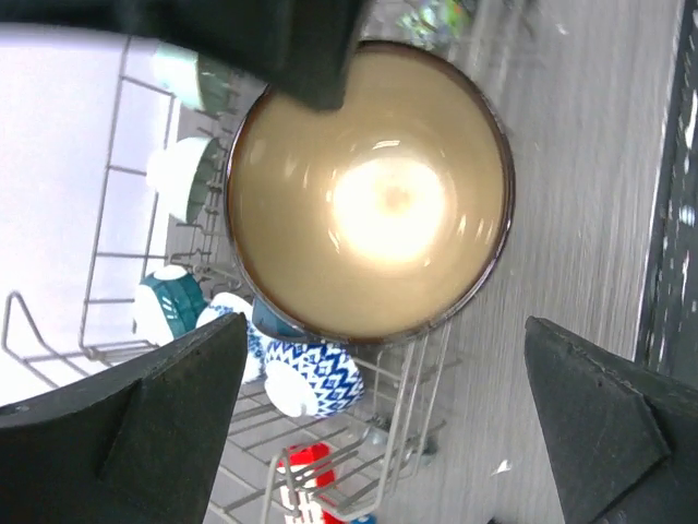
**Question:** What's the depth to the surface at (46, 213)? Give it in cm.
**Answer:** 69

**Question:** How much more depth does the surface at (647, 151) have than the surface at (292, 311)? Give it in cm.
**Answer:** 20

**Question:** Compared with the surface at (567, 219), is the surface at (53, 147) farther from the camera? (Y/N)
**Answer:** Y

